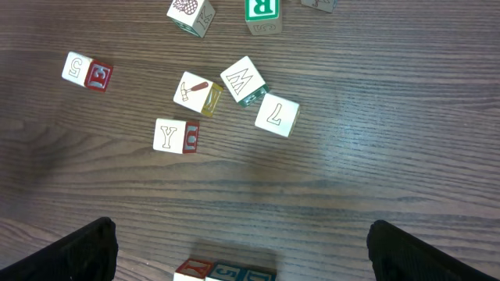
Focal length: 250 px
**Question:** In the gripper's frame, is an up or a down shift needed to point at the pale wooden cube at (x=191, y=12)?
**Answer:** The gripper should go up.

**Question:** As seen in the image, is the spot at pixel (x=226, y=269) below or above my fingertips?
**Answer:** The spot at pixel (x=226, y=269) appears below the fingertips in the image.

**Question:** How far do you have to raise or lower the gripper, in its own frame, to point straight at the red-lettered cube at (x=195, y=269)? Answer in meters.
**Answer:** Move 0.137 m down.

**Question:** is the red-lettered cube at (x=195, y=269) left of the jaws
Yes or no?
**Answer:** yes

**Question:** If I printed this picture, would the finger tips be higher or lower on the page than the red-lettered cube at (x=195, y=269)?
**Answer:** In the picture, the finger tips appear higher than the red-lettered cube at (x=195, y=269).

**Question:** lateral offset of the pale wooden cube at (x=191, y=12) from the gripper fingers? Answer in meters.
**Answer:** My estimate is 0.053 m left.

